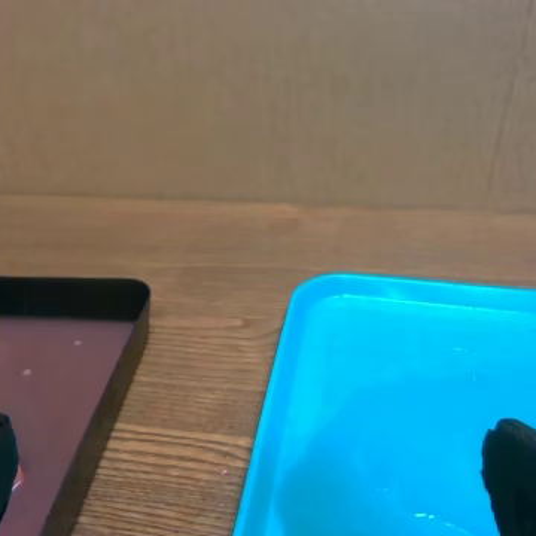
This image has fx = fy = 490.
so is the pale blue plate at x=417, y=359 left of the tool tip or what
no
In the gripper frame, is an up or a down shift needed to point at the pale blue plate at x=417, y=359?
It's down.
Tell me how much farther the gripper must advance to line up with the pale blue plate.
Something like 219 mm.
